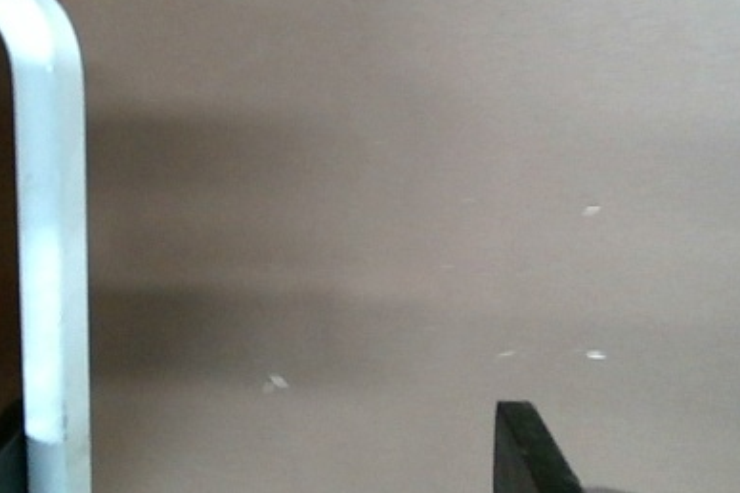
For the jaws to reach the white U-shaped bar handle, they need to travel 3.8 cm to the left, 9.0 cm up and 3.6 cm back.
